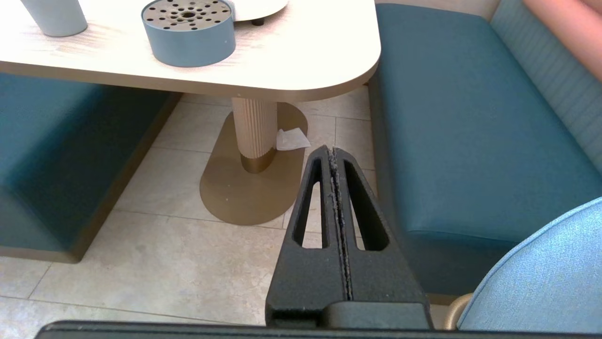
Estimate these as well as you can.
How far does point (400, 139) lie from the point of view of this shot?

About 78.2 centimeters.

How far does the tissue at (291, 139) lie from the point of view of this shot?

About 132.6 centimeters.

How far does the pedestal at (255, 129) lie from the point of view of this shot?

About 105.1 centimeters.

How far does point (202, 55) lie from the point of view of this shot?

About 40.0 centimeters.

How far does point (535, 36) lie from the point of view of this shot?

About 100.4 centimeters.

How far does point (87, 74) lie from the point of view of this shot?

About 39.3 centimeters.

